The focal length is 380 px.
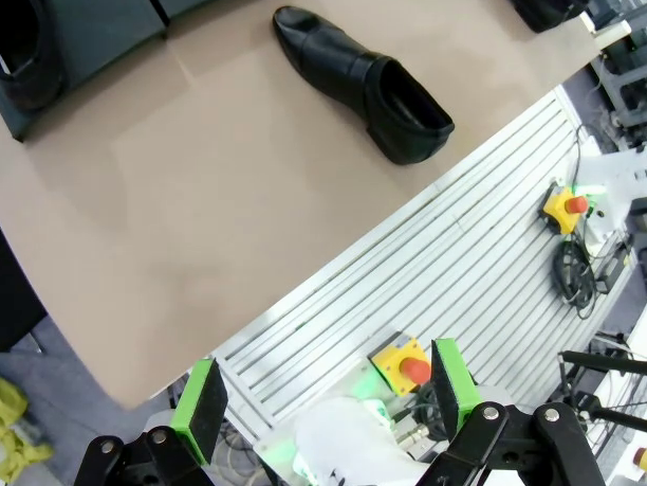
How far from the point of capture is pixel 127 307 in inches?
15.72

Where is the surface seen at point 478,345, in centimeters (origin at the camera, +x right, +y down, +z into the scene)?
(30.4, 20.0, 69.5)

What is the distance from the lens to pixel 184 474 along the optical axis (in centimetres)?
7.9

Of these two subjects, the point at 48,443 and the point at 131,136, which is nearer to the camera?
the point at 131,136

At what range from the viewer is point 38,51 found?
0.793ft

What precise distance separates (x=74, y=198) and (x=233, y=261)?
8.21 inches

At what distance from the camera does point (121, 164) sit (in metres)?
0.401

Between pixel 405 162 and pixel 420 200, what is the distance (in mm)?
195

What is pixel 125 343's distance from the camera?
396mm

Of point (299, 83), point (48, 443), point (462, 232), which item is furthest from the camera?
point (48, 443)

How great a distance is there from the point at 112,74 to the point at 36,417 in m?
1.374

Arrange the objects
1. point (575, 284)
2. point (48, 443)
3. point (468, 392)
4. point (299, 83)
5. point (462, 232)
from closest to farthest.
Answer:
point (468, 392) < point (299, 83) < point (462, 232) < point (575, 284) < point (48, 443)

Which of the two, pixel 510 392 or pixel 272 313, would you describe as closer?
pixel 272 313

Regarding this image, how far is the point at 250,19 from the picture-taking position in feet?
1.475

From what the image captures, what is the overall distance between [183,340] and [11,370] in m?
1.238

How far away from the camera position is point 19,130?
0.318 m

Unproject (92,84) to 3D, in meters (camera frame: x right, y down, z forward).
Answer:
(-0.287, -0.199, 0.390)

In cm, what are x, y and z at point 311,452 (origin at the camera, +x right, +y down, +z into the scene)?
(-1.8, 30.8, 50.8)

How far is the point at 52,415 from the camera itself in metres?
1.081

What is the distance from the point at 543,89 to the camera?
0.605 metres

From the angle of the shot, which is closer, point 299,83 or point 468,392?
point 468,392

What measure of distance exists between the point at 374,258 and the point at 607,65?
8.190 ft
